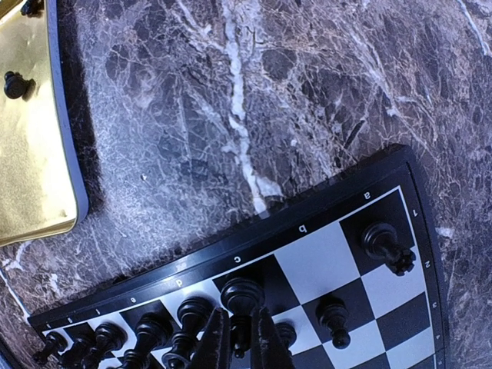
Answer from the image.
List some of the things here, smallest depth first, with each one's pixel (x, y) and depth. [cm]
black chess piece: [380, 241]; 9.8 cm
black chess piece: [241, 296]; 10.7 cm
black chess piece: [332, 314]; 11.0 cm
black and white chessboard: [310, 250]; 11.1 cm
black chess piece: [194, 314]; 11.3 cm
black chess piece: [152, 331]; 12.0 cm
black chess piece: [109, 337]; 12.4 cm
black chess piece: [83, 343]; 13.0 cm
black chess piece: [54, 342]; 13.4 cm
gold tray: [43, 194]; 13.7 cm

